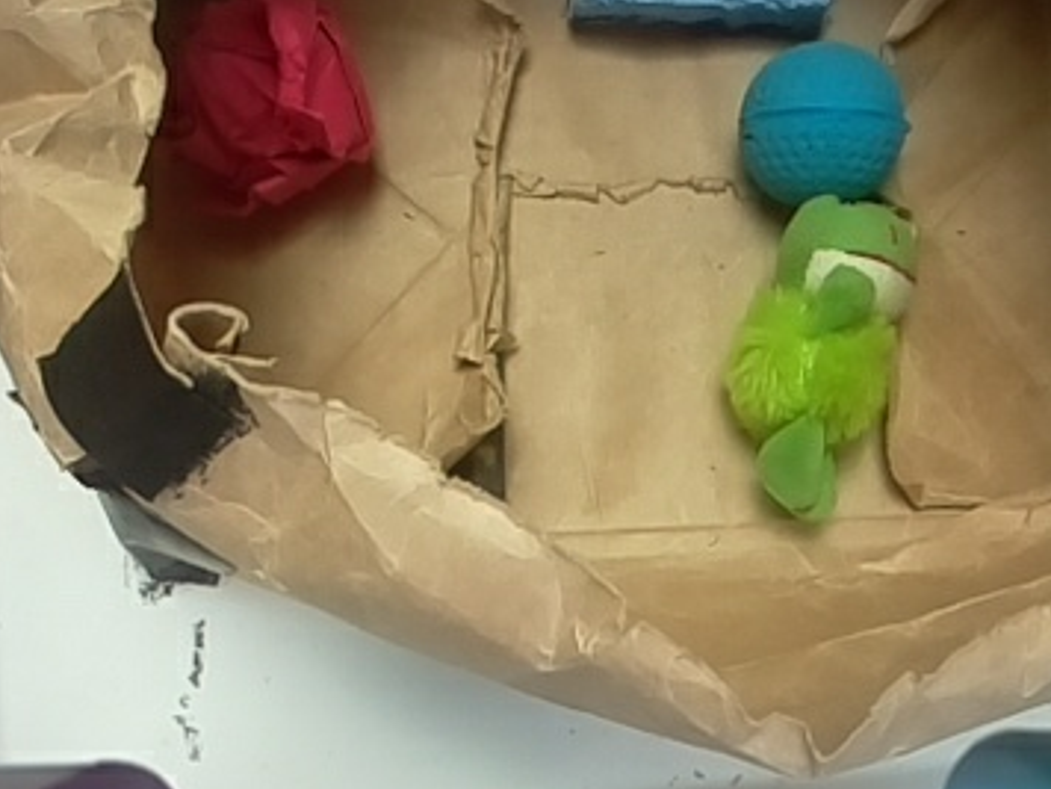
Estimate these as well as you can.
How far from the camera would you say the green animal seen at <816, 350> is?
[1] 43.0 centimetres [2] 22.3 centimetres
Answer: 2
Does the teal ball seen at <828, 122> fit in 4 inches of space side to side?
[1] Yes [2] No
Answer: 1
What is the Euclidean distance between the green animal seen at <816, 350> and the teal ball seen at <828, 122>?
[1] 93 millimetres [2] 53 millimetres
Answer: 2
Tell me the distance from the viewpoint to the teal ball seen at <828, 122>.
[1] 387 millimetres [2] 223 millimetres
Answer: 2
